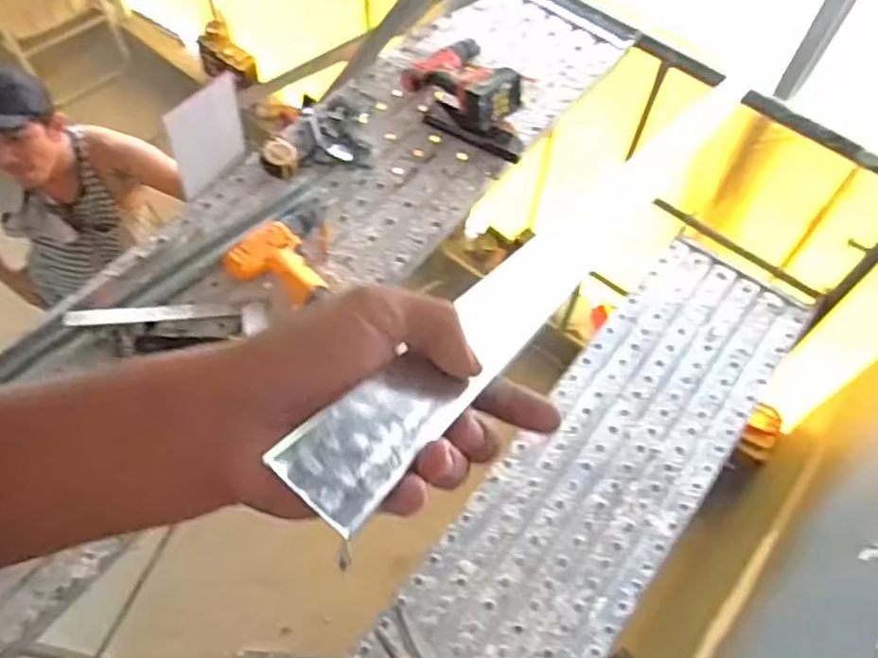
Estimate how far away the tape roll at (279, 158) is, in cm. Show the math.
Opposite edges: (279, 136), (279, 178)
Real size ≈ 7.8 cm
Size in the image = 178 - 136 = 42 px
Focal length ≈ 730 px
Distance from the camera = focal length × real size / size in the image = 730 × 7.8 / 42 = 135.6 cm
